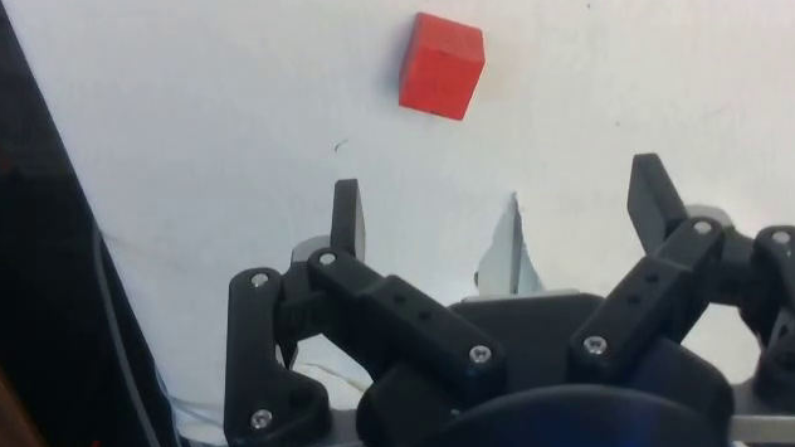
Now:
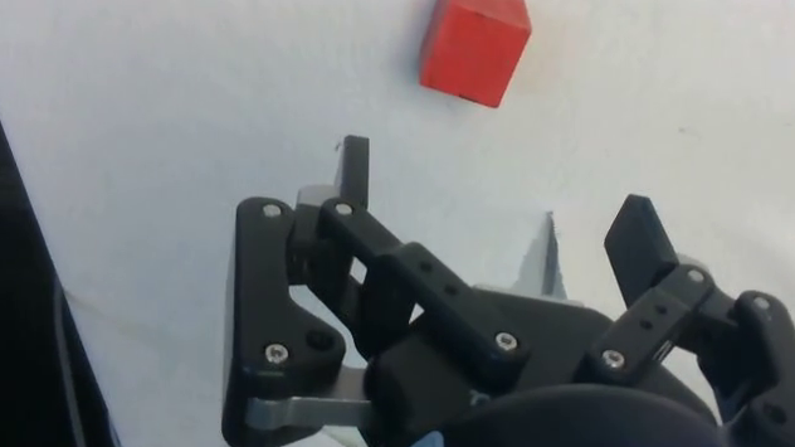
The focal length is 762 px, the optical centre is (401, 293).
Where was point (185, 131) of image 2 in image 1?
[211, 140]
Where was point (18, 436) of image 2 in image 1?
[69, 384]
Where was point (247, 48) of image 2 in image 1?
[259, 74]
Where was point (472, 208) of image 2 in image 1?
[449, 192]
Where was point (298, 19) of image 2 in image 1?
[299, 50]
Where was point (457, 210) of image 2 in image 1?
[437, 194]
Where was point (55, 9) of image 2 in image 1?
[102, 49]
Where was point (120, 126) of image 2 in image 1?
[158, 138]
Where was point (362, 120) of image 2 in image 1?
[355, 126]
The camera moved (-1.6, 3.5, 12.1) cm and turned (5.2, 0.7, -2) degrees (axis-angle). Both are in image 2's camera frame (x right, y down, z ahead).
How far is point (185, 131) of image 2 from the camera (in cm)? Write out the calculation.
Match in image 1: (211, 140)
Lens distortion: small
Without the rotation = (211, 140) rotated by (-5.2, -0.7, 2) degrees = (208, 204)
Shift in y = 204 − 131 = 73 px
Pixels from centre = 204 − 293 = -89 px
Depth = (focal length × move down − pixels from centre × move ahead) / shift = (762 × 3.5 − (-89) × 12.1) / 73 = (2667 − (-1076.9)) / 73 = 3743.9 / 73 = 51.3 cm
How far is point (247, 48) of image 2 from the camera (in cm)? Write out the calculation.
Match in image 1: (259, 74)
Lens distortion: small
Without the rotation = (259, 74) rotated by (-5.2, -0.7, 2) degrees = (259, 142)
Shift in y = 142 − 48 = 94 px
Pixels from centre = 142 − 293 = -151 px
Depth = (focal length × move down − pixels from centre × move ahead) / shift = (762 × 3.5 − (-151) × 12.1) / 94 = (2667 − (-1827.1)) / 94 = 4494.1 / 94 = 47.8 cm
